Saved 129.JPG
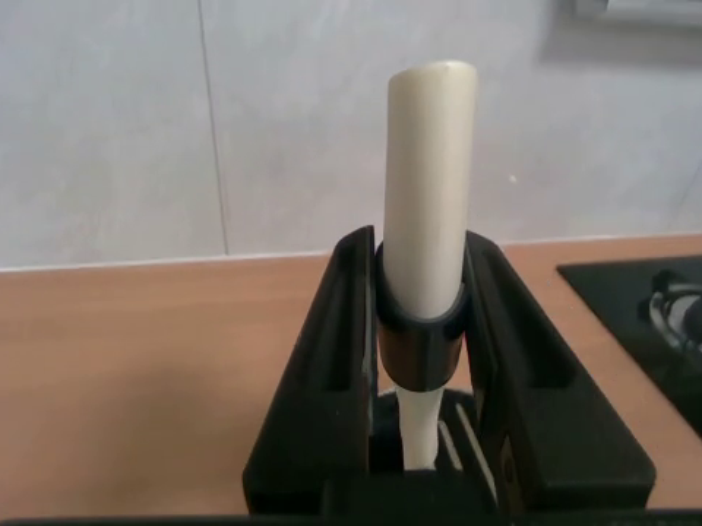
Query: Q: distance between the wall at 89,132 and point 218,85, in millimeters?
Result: 165 millimeters
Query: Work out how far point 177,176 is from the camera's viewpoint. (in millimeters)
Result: 637 millimeters
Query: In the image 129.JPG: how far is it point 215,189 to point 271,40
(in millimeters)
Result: 211 millimeters
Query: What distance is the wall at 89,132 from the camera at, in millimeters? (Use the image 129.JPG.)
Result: 586 millimeters
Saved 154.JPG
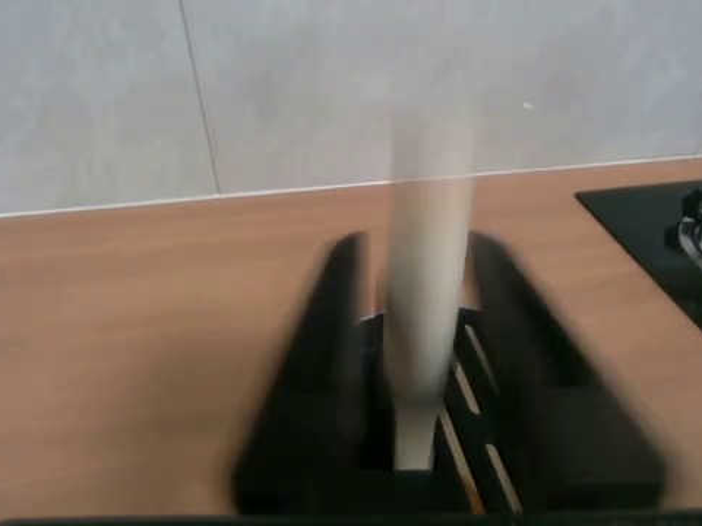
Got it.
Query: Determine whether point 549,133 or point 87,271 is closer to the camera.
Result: point 87,271
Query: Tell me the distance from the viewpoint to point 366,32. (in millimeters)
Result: 624 millimeters
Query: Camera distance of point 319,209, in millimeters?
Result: 676 millimeters
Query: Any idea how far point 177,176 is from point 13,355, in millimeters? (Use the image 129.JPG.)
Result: 278 millimeters
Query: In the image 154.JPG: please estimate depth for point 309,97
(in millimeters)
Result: 671 millimeters
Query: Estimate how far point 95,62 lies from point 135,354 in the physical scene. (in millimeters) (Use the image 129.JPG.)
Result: 329 millimeters
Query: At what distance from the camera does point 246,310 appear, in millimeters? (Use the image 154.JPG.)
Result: 523 millimeters
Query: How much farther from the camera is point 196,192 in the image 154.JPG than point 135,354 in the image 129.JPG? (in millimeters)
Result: 165 millimeters
